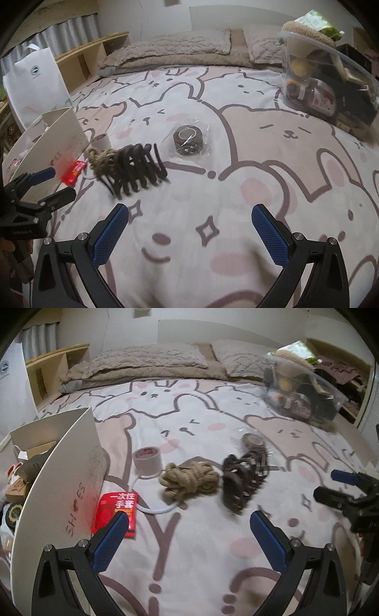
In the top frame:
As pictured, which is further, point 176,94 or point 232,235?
point 176,94

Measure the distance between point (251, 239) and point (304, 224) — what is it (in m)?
0.076

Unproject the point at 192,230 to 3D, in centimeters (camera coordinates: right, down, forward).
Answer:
(0.2, 7.9, 15.8)

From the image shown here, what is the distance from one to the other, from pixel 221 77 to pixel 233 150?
0.346 m

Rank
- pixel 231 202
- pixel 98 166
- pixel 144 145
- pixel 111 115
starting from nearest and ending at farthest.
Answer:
1. pixel 231 202
2. pixel 98 166
3. pixel 144 145
4. pixel 111 115

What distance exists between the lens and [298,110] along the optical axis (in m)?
0.297

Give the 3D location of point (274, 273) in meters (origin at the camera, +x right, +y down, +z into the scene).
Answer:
(0.091, 0.121, 0.106)

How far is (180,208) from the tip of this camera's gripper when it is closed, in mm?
56

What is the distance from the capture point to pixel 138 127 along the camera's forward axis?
312 mm

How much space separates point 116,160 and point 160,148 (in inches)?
3.75

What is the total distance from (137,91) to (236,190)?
18.96 inches

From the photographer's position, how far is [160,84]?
1.529ft

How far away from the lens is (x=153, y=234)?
160 mm

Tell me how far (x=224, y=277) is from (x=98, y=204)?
205 mm

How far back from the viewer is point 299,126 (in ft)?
0.843

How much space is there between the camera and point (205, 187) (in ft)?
0.636

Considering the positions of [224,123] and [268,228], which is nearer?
[268,228]

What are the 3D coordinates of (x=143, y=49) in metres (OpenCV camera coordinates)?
(-0.261, -0.630, 0.599)

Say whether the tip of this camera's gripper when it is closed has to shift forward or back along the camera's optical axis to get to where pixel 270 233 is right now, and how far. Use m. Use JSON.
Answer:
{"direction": "back", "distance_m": 0.053}

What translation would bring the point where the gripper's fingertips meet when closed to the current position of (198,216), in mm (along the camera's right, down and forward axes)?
(9, 27, 41)

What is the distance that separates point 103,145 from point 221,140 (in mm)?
238

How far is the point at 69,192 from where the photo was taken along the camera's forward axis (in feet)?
0.404

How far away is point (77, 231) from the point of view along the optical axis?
0.162 m

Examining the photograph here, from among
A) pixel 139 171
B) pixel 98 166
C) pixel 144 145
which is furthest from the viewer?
pixel 144 145

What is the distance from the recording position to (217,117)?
297 mm

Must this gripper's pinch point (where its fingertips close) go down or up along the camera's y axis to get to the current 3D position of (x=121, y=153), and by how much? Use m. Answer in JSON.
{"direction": "up", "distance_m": 0.049}
